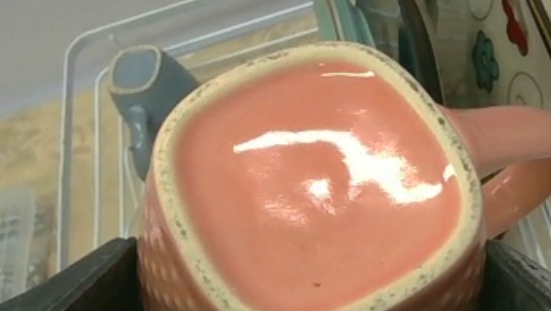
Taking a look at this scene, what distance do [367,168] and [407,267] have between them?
18mm

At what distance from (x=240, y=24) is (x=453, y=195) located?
0.549 metres

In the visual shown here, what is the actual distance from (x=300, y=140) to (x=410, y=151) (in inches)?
0.73

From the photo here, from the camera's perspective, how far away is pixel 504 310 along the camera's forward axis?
0.392 feet

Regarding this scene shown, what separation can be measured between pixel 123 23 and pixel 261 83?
519mm

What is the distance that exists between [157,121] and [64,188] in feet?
0.510

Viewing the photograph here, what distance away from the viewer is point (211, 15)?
2.059 ft

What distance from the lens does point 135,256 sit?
130 millimetres

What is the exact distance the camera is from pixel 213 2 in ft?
2.014

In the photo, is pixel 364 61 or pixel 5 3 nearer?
pixel 364 61

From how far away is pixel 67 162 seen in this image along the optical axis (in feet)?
2.076

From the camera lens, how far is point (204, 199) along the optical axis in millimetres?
113

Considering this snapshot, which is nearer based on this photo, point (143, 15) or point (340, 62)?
point (340, 62)

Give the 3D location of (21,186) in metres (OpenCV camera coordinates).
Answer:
(-0.212, 0.024, 0.599)

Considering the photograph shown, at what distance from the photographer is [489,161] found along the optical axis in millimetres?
134

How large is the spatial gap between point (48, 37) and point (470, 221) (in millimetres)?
581

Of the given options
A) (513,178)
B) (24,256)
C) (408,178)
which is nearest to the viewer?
(408,178)

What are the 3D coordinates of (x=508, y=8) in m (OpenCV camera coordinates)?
(0.121, -0.076, 0.345)

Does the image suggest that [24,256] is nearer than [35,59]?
Yes

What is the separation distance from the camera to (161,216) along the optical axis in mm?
113

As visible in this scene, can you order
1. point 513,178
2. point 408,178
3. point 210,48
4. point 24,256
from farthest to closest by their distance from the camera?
point 210,48 → point 24,256 → point 513,178 → point 408,178

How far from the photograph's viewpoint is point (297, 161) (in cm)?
11.6

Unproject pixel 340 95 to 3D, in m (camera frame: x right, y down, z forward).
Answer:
(0.012, -0.011, 0.120)
